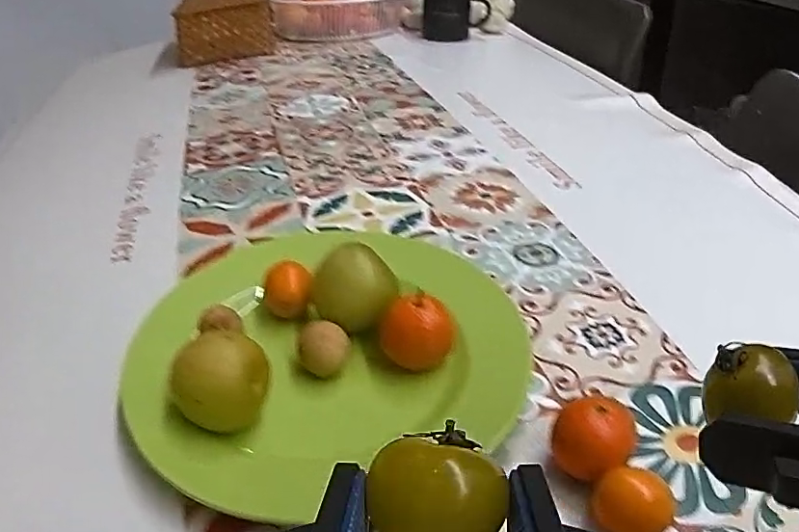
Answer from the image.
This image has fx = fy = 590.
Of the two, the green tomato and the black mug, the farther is the black mug.
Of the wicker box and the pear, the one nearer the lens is the pear.
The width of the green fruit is 0.044 m.
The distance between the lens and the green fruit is 0.311 m.
